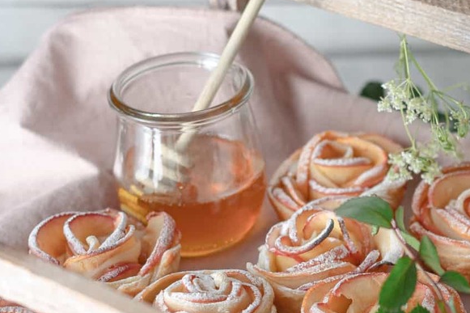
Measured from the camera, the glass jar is 66.5 centimeters away.
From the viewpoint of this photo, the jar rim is 64.0 centimeters away.
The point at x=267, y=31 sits 75.8 centimeters from the camera.
